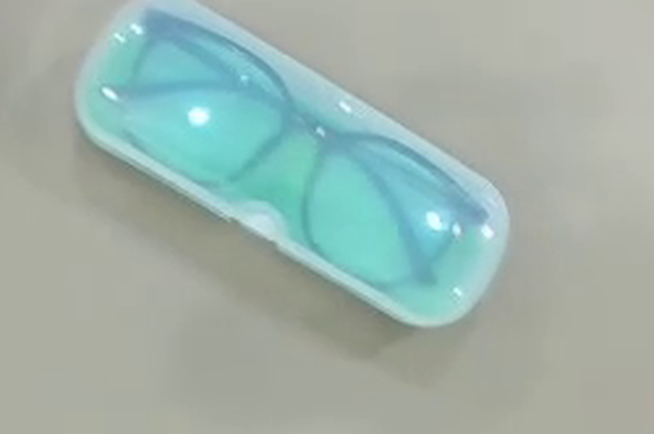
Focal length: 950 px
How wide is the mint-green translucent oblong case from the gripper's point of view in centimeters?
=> It's about 5.8 cm across.
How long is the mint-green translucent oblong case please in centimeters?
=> Roughly 16.0 cm at its longest.
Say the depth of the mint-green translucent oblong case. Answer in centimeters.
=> That's 31.8 cm.
